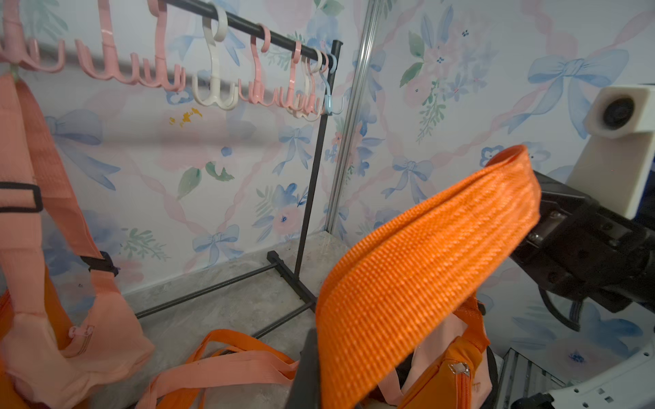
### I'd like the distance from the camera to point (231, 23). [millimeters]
330

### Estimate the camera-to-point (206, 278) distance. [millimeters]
659

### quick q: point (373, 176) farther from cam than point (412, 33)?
yes

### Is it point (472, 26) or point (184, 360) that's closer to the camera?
point (184, 360)

